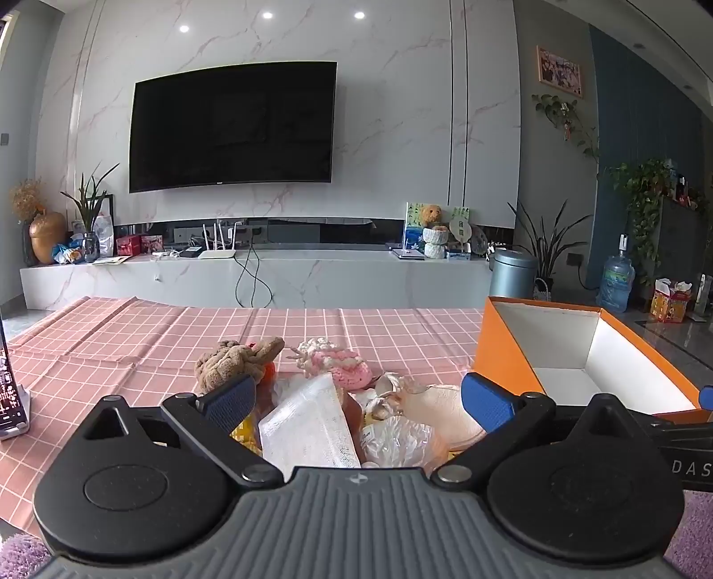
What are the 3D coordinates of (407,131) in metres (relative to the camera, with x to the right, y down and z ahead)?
(0.282, -0.949, 1.715)

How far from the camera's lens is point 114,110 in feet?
4.732

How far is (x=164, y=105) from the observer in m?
1.424

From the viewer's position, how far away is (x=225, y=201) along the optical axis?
1.747m

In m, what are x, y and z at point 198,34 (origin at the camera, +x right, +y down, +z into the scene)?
(-0.984, -1.618, 1.372)

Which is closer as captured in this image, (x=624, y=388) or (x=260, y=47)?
(x=624, y=388)

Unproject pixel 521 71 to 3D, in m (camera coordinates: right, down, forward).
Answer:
(1.089, -1.511, 1.633)

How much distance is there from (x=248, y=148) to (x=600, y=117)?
97.86 inches

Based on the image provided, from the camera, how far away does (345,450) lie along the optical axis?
222 millimetres

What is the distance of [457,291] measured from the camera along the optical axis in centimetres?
177.0

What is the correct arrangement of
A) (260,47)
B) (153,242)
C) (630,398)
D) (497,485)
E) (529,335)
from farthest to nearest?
(153,242)
(260,47)
(529,335)
(630,398)
(497,485)

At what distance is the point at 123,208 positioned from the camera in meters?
1.674

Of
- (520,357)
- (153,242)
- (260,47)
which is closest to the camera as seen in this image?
(520,357)

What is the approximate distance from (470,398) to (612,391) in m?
0.429

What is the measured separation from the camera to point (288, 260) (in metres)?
1.633

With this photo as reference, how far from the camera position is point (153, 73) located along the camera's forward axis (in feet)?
4.638

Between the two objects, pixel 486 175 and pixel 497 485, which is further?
pixel 486 175

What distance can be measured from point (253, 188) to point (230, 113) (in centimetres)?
46.0

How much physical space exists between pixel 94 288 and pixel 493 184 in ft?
8.356

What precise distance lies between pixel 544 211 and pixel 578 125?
2.494ft

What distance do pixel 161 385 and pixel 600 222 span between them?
2732 millimetres

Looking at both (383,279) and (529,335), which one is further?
(383,279)

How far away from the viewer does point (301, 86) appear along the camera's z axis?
58.69 inches
